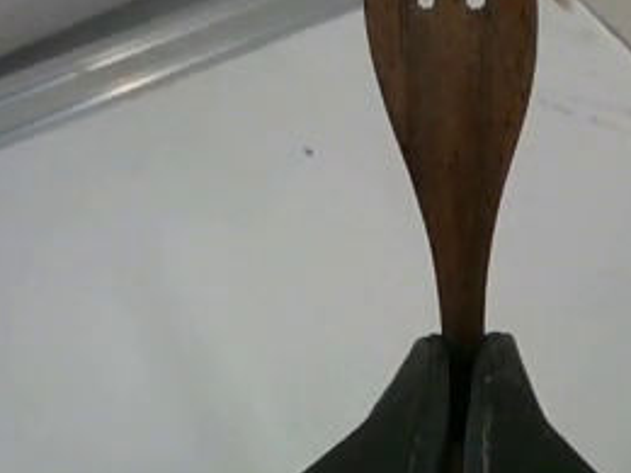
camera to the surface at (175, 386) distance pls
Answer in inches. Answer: The camera is 19.2 in from the surface at (175, 386).
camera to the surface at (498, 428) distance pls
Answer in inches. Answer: The camera is 4.0 in from the surface at (498, 428).
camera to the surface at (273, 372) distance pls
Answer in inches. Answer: The camera is 19.1 in from the surface at (273, 372).
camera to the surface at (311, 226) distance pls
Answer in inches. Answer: The camera is 21.0 in from the surface at (311, 226).
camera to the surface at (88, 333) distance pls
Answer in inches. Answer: The camera is 20.2 in from the surface at (88, 333).
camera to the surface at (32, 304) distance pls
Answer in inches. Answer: The camera is 20.8 in from the surface at (32, 304).
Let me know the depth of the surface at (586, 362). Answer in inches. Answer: Maybe 18.2 in.
